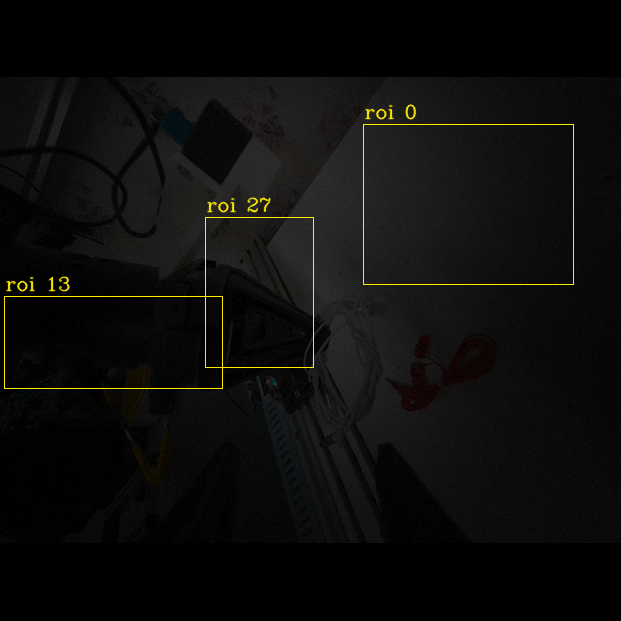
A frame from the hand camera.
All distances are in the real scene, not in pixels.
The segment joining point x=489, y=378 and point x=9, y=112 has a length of 703 mm.
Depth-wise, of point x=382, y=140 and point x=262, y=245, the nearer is point x=382, y=140.
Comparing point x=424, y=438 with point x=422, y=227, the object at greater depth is point x=422, y=227.
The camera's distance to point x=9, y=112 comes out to 370 mm.
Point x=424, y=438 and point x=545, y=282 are 169 mm apart.
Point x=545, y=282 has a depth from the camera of 234 mm.
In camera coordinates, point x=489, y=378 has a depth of 240 mm.
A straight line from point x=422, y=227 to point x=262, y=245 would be 364 mm long.
